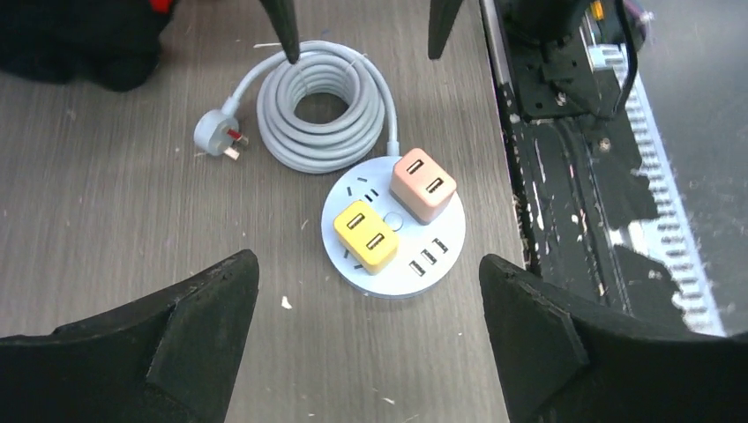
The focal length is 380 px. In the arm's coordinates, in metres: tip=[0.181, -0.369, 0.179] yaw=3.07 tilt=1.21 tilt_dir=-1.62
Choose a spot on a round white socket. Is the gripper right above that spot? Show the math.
Round white socket: pixel (432, 241)
Spot straight below the gripper: (382, 303)
Error right in the image ≈ 0.038 m
Error up in the image ≈ 0.041 m
Image right, in the arm's axes = (cos(yaw), sin(yaw)) = (cos(3.07), sin(3.07)) = (-0.997, 0.072)
Image up, in the arm's axes = (-sin(yaw), cos(yaw)) = (-0.072, -0.997)
Move = error right × image right + error up × image up = 0.038 × (-0.997, 0.072) + 0.041 × (-0.072, -0.997) = (-0.041, -0.038) m
New position = tip + move = (0.181, -0.369) + (-0.041, -0.038) = (0.140, -0.407) m
Distance to move = √((-0.041)² + (-0.038)²) = 0.056 m
Lined up (within 0.02 m)? 0.056 ≥ 0.02, so no
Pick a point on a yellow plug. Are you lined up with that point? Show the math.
Yellow plug: pixel (367, 237)
Spot straight below the gripper: (382, 303)
Error right in the image ≈ -0.006 m
Error up in the image ≈ 0.033 m
Image right, in the arm's axes = (cos(yaw), sin(yaw)) = (cos(3.07), sin(3.07)) = (-0.997, 0.072)
Image up, in the arm's axes = (-sin(yaw), cos(yaw)) = (-0.072, -0.997)
Move = error right × image right + error up × image up = -0.006 × (-0.997, 0.072) + 0.033 × (-0.072, -0.997) = (0.004, -0.033) m
New position = tip + move = (0.181, -0.369) + (0.004, -0.033) = (0.185, -0.402) m
Distance to move = √(0.004² + (-0.033)²) = 0.033 m
Lined up (within 0.02 m)? 0.033 ≥ 0.02, so no
